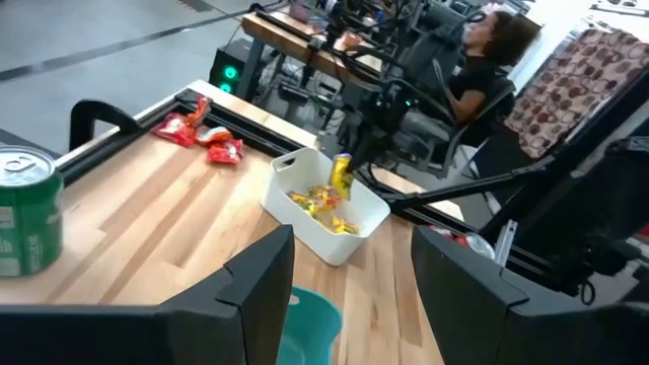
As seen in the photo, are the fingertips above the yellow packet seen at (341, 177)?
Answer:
No.
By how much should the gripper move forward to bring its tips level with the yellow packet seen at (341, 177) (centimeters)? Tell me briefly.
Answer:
41.6 cm in the pointing direction.
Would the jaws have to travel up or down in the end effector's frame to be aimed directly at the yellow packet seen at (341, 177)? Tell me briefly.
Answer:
Move down.
